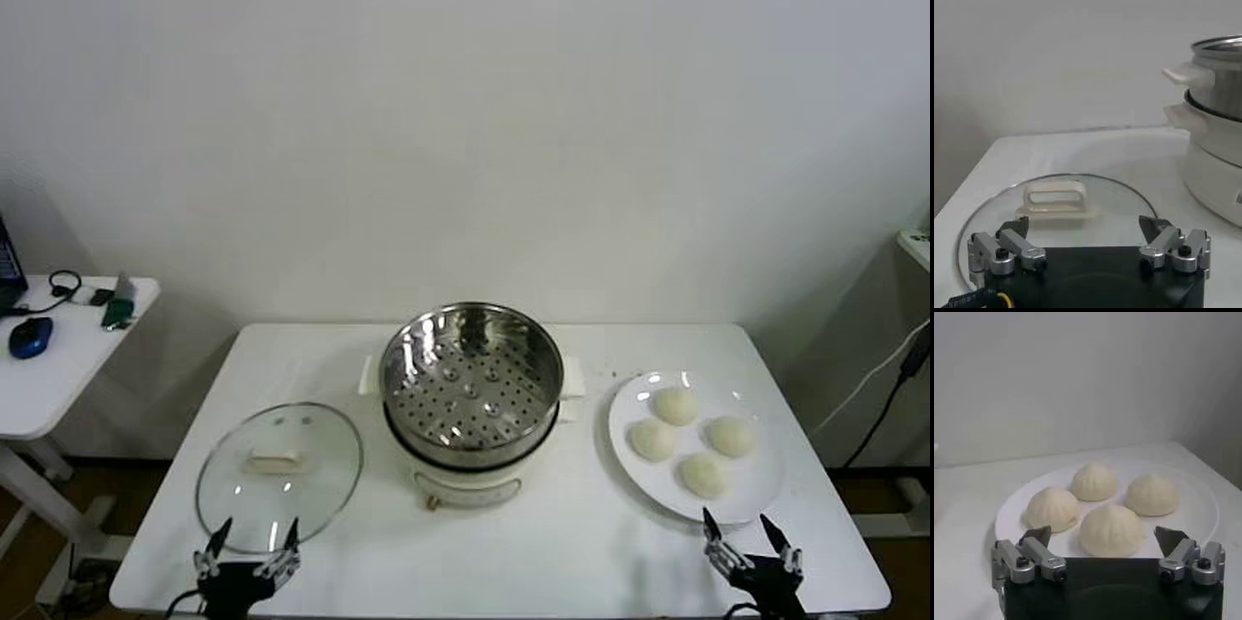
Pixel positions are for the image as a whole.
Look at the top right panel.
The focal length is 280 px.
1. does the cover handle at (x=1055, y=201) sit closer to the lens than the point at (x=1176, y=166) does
Yes
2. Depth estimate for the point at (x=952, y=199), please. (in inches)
About 19 in
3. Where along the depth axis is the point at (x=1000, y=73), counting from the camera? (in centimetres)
About 68 cm
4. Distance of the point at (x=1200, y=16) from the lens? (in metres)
About 0.63 m
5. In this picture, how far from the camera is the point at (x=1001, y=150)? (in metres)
About 0.67 m
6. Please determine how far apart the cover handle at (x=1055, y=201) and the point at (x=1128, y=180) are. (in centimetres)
About 17 cm
